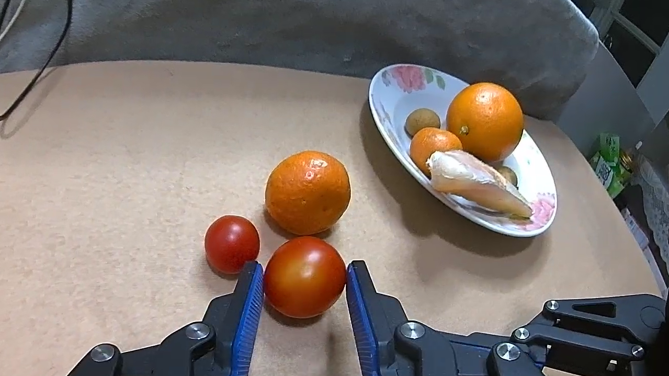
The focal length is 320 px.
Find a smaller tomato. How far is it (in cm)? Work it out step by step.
Position in the image: (231, 243)
Edges: (232, 215), (232, 276)
Size in pixels = 276 − 215 = 61 px
True size ≈ 2.6 cm
Depth = focal length × true size / size in pixels = 320 × 2.6 / 61 = 13.6 cm
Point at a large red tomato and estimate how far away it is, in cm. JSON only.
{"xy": [304, 276], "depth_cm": 11.6}
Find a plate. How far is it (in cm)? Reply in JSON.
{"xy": [390, 112], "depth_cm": 22.7}
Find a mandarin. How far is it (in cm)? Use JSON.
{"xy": [308, 191], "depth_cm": 14.0}
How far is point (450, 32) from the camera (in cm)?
25.9
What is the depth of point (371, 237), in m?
0.173
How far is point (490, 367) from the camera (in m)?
0.063
